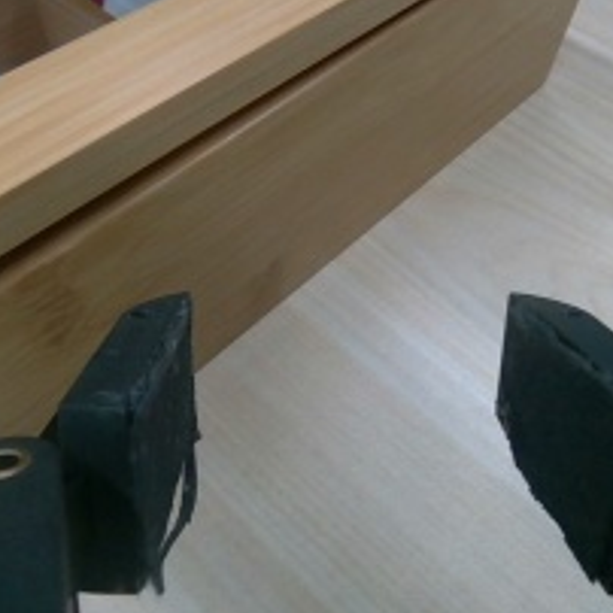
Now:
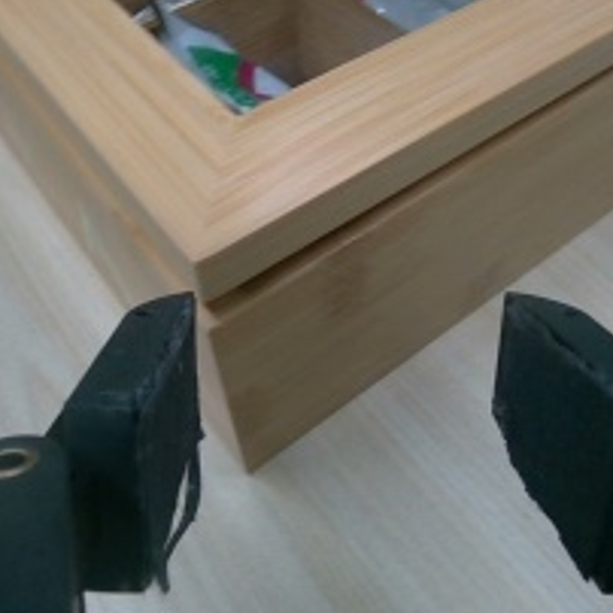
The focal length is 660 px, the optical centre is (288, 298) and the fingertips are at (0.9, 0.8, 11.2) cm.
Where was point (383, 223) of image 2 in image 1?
[79, 241]
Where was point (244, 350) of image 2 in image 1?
out of view
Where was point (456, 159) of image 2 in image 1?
[150, 167]
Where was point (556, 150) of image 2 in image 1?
[300, 143]
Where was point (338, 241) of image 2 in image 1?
[20, 267]
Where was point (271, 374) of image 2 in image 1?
out of view
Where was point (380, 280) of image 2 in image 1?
[108, 299]
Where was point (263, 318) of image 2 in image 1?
out of view
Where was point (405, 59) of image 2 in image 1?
[81, 61]
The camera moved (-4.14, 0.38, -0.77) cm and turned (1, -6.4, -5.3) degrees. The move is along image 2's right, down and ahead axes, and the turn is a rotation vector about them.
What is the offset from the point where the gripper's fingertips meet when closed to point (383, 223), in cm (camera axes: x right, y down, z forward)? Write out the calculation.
In image 1: (79, 241)
Lens distortion: small
Corrected for the turn = (79, 241) rotated by (-1, 6.4, 5.3) degrees = (163, 239)
Disparity in x = 163 - 383 = -220 px
Pixels from centre = 163 - 288 = -125 px
Depth = (focal length * move right - pixels from centre * move ahead) / disparity = (660 * (-4.14) - (-125) * (-0.77)) / (-220) = (-2732.4 - 96.25) / (-220) = -2828.65 / (-220) = 12.9 cm
Right of the camera = (x - centre x) * depth / focal length = (383 - 288) * 12.9 / 660 = 1.9 cm
Down from the camera = (y - centre y) * depth / focal length = (223 - 298) * 12.9 / 660 = -1.5 cm
Offset = (right, down, depth) - fingertips = (1.9, -1.5, 12.9) - (0.9, 0.8, 11.2) = (1.0, -2.3, 1.7) cm
Between the fingers? no
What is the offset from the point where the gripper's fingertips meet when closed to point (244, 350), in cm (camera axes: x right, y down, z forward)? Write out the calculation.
In image 1: out of view, so can't triangulate
Depth by eye ~ 12.6 cm
Right of the camera = (x - centre x) * depth / focal length = (244 - 288) * 12.6 / 660 = -0.8 cm
Down from the camera = (y - centre y) * depth / focal length = (350 - 298) * 12.6 / 660 = 1.0 cm
Offset = (right, down, depth) - fingertips = (-0.8, 1.0, 12.6) - (0.9, 0.8, 11.2) = (-1.7, 0.2, 1.4) cm
Between the fingers? maybe
